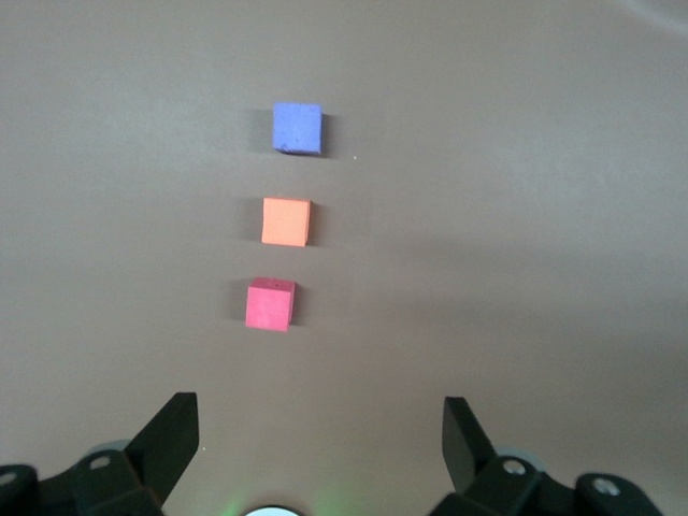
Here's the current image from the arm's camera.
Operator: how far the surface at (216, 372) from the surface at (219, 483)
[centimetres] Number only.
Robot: 20.2
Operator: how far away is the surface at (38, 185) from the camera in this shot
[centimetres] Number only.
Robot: 60.4
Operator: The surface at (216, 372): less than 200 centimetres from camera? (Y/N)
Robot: Y.
